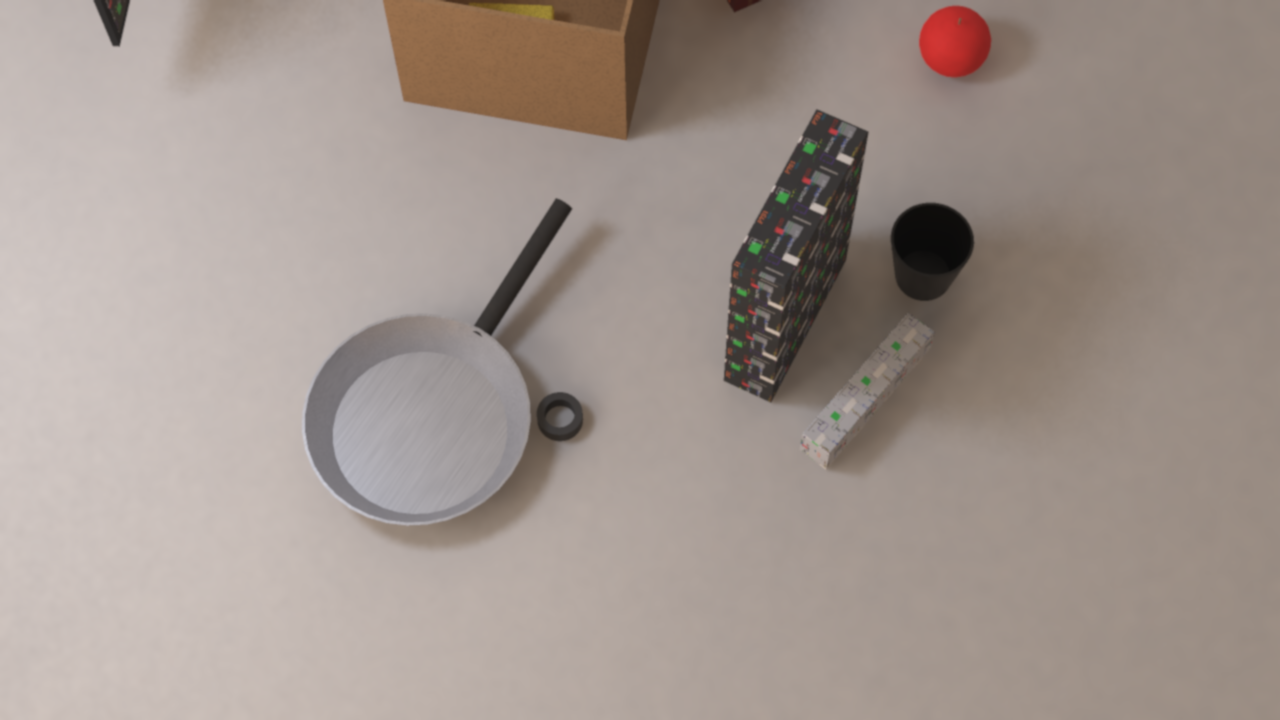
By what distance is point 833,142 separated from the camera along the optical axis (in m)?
2.184

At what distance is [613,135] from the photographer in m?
2.512

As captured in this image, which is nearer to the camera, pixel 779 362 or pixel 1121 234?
pixel 779 362

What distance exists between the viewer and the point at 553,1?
8.489 ft

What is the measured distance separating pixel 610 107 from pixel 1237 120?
0.712 metres

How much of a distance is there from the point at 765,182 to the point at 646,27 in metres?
0.221

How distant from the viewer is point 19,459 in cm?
236.7

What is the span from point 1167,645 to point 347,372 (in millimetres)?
904

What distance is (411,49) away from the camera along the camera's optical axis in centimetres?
242.8

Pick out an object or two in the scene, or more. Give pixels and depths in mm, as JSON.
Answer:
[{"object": "box", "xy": [793, 255], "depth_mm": 2135}, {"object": "pan", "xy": [424, 407], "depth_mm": 2383}]

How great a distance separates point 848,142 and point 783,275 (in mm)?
160

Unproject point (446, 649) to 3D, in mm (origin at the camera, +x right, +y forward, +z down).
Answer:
(-198, 2280, 297)

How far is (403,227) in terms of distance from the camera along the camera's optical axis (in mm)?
2474

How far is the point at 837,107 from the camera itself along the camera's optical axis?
2532 millimetres

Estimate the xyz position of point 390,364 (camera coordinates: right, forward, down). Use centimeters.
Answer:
(-26.9, 240.4, 0.5)

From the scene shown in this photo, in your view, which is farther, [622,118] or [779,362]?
[622,118]

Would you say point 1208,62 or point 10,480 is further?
point 1208,62

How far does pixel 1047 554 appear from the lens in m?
2.316
